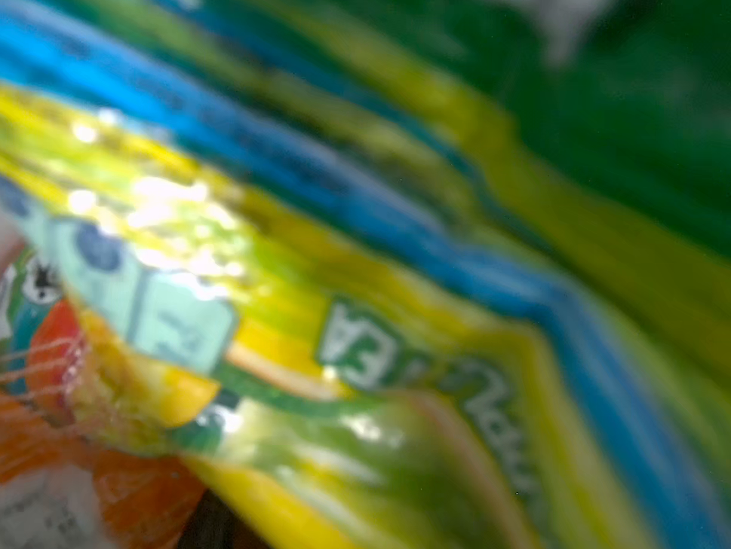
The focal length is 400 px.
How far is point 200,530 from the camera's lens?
0.07 metres

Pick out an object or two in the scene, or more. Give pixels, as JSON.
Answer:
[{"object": "dark green packet", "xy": [648, 43]}, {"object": "orange packet", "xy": [15, 478]}]

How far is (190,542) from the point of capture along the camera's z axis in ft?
0.22

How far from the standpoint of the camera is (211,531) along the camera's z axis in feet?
0.24

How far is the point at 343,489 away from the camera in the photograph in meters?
0.05
